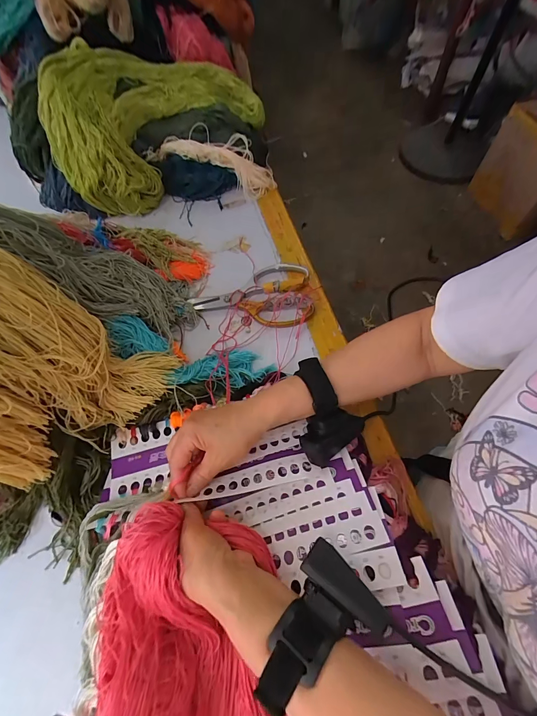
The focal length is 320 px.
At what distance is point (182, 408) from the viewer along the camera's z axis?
0.40 meters

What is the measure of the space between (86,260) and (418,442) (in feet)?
3.76

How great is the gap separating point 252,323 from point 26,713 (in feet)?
1.56

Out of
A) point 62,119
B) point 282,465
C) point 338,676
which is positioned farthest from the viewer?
point 62,119

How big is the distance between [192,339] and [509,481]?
1.308ft

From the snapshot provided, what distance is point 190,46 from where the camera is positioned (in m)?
0.71

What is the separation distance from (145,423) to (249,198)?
46.1 centimetres

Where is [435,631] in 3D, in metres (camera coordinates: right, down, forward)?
(0.130, 0.212, 0.250)

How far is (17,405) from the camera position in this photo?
293 mm

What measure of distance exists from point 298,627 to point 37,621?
1.012ft

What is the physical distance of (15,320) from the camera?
287mm

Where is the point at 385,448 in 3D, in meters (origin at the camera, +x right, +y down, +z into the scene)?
(0.144, 0.111, 0.397)

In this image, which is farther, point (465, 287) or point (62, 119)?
point (62, 119)

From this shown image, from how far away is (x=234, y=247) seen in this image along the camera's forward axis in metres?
0.55

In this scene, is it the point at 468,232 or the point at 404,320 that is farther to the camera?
the point at 468,232

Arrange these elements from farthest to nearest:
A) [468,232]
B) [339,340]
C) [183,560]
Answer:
1. [468,232]
2. [339,340]
3. [183,560]

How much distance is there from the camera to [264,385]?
42.4 centimetres

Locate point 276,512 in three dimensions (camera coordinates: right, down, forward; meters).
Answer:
(0.009, 0.160, 0.335)

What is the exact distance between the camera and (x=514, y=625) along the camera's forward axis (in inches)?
7.05

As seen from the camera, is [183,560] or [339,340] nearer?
[183,560]

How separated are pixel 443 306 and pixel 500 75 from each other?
2278 millimetres

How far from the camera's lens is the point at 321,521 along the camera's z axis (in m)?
0.32

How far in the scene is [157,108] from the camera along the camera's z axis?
1.949ft
